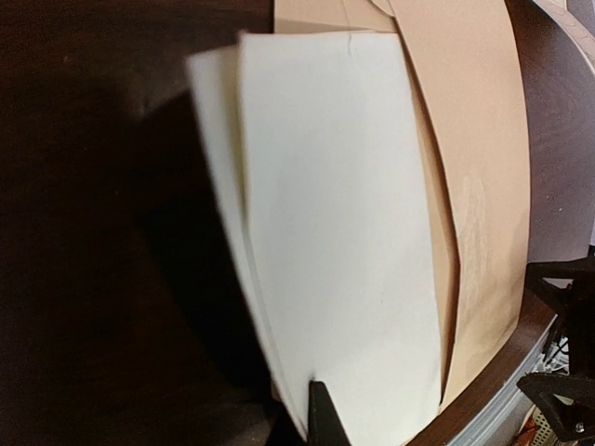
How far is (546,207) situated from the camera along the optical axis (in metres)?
0.192

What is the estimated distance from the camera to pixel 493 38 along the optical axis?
0.110 m

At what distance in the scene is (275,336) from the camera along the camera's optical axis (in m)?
0.082

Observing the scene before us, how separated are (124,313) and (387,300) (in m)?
0.081

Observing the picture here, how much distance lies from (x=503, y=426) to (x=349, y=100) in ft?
1.713

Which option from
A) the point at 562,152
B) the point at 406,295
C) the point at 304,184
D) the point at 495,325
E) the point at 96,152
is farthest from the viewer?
the point at 562,152

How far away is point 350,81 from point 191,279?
0.211ft

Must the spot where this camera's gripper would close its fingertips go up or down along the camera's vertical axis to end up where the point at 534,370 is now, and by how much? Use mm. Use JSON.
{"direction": "down", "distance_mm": 149}

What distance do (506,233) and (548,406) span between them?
0.110m

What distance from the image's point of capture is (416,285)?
0.111 m

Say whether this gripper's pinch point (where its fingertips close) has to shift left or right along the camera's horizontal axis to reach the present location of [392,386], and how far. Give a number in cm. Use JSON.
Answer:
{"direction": "right", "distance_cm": 3.7}

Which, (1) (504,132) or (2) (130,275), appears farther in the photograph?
(1) (504,132)

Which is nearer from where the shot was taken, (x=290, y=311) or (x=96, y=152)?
(x=96, y=152)

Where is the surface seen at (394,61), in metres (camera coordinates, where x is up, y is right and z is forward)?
(0.052, 0.027, 0.083)

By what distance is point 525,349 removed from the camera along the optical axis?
0.899 ft

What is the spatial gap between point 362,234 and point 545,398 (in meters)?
0.159

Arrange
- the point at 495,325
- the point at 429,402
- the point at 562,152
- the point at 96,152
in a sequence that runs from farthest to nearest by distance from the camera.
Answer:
the point at 562,152, the point at 495,325, the point at 429,402, the point at 96,152

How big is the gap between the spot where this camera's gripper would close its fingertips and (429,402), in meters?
0.100

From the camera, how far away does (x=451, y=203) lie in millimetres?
112

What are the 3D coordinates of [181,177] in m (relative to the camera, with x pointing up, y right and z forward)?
(0.012, -0.026, 0.062)

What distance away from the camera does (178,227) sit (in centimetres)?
6.4

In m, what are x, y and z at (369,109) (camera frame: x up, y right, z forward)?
(0.034, 0.018, 0.082)

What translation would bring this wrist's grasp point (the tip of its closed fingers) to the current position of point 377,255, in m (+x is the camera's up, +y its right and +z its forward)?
(0.046, 0.021, 0.003)

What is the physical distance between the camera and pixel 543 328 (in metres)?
0.306

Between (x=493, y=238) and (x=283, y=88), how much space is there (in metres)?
0.128

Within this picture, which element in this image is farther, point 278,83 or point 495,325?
point 495,325

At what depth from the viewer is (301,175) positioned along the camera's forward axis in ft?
0.247
